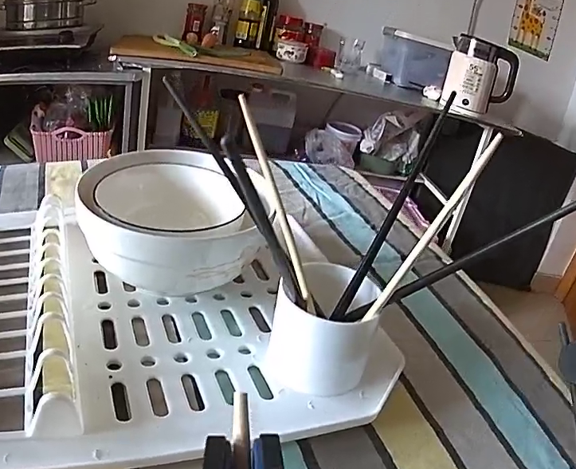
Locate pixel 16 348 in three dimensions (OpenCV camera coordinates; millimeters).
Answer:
(-179, 70, 282)

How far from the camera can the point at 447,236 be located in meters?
1.573

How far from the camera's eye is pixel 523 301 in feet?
6.471

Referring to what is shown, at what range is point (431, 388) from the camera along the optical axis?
34.8cm

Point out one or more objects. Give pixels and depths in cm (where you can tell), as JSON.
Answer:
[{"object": "white bowl", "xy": [167, 222]}, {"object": "white utensil cup", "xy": [323, 337], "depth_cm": 28.0}]

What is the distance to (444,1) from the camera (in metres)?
1.604

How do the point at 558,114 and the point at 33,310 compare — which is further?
the point at 558,114

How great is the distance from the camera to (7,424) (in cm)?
23.0

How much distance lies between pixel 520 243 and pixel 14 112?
1945 mm

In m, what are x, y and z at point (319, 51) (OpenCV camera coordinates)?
(0.111, -0.609, 1.547)

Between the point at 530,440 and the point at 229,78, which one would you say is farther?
the point at 229,78

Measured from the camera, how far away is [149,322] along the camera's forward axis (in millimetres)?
338

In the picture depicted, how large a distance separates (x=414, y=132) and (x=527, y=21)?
0.738 m

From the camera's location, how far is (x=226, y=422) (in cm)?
26.7

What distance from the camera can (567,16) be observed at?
66.39 inches

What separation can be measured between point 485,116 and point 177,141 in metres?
0.965

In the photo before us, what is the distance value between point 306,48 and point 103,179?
1281 mm

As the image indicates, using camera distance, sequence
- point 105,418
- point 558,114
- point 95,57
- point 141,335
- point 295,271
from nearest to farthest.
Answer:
point 105,418
point 295,271
point 141,335
point 95,57
point 558,114
